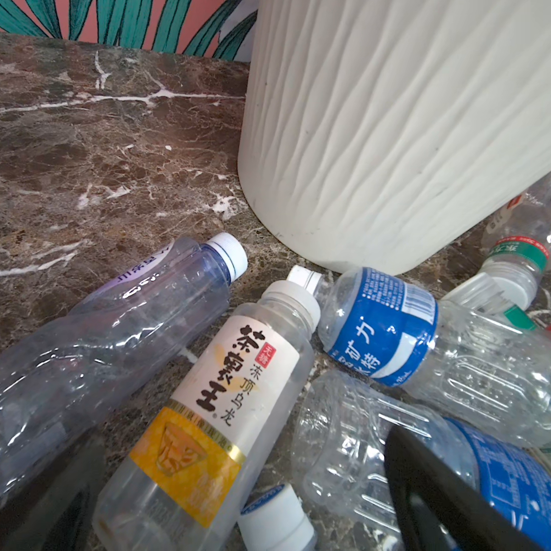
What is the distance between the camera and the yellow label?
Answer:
128mm.
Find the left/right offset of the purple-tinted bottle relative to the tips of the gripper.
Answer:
Left 78mm.
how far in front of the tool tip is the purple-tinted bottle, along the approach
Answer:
53mm.
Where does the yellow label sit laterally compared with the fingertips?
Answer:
Left 21mm.
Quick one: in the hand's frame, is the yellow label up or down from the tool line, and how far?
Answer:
Down 38mm.
